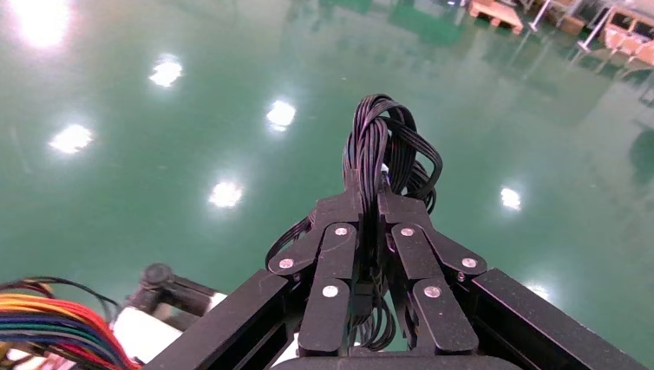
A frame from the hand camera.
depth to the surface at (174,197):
173.4 cm
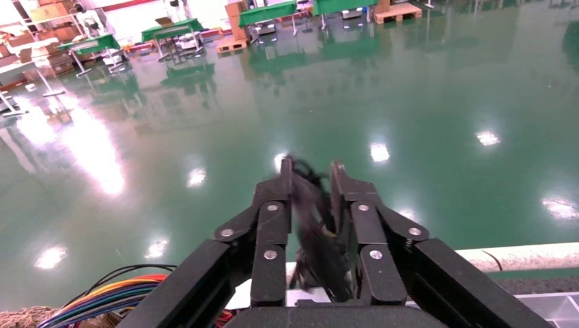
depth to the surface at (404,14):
608.1 cm
